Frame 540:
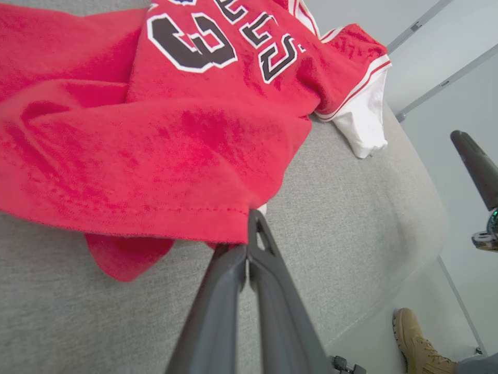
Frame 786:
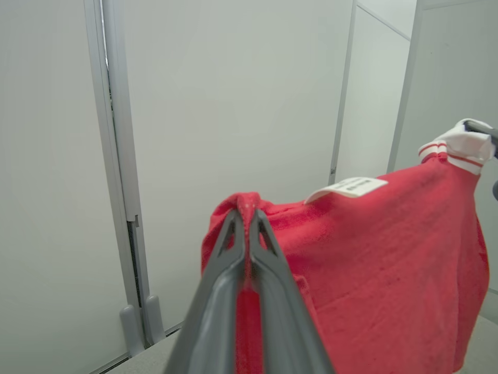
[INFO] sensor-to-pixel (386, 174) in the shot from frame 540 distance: 41 cm.
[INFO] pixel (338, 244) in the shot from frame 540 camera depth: 25 cm.
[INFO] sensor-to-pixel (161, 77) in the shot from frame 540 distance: 14 cm.
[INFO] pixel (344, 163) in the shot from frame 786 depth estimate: 134 cm.
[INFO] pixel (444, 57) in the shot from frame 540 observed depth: 106 cm.
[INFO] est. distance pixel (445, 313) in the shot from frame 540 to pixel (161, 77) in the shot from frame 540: 129 cm.
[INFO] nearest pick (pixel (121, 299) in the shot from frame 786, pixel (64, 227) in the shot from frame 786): Pixel (64, 227) in the shot from frame 786.
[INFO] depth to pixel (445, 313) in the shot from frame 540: 97 cm.
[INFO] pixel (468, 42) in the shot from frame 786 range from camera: 73 cm.
